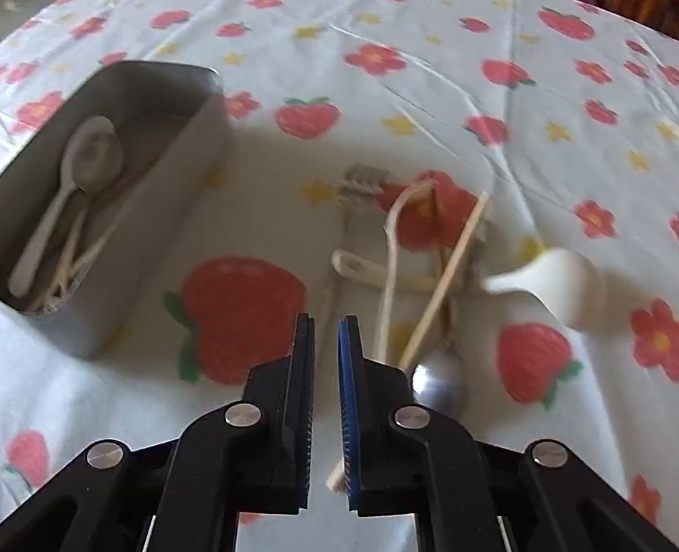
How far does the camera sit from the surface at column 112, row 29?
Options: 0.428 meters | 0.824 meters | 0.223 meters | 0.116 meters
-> 0.428 meters
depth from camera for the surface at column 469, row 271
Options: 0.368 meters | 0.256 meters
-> 0.256 meters
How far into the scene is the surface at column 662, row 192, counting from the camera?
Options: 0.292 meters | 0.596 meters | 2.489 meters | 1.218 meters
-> 0.292 meters
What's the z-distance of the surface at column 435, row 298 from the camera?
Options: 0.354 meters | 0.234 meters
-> 0.234 meters
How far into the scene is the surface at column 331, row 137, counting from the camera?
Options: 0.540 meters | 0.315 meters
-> 0.315 meters
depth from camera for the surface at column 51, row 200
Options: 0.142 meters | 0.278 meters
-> 0.278 meters
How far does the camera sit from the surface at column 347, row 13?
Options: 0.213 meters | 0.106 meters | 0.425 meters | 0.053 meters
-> 0.425 meters
